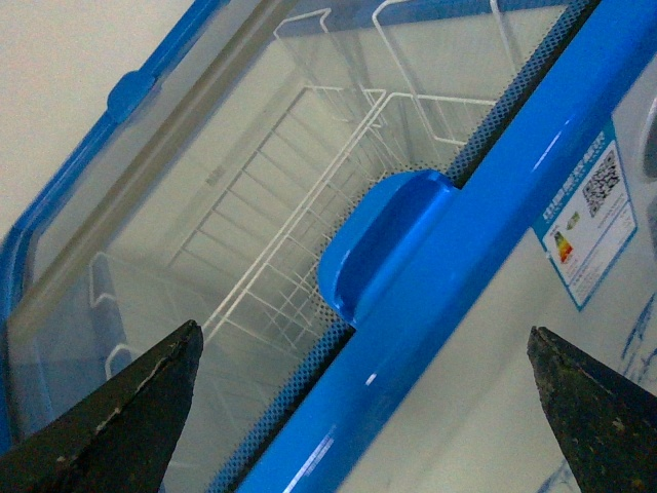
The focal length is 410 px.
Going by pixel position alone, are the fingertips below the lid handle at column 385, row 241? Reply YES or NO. YES.
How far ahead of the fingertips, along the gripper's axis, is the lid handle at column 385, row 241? 3.3 in.
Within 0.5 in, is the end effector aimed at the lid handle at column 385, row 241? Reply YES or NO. NO.
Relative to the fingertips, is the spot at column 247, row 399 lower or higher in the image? Lower.
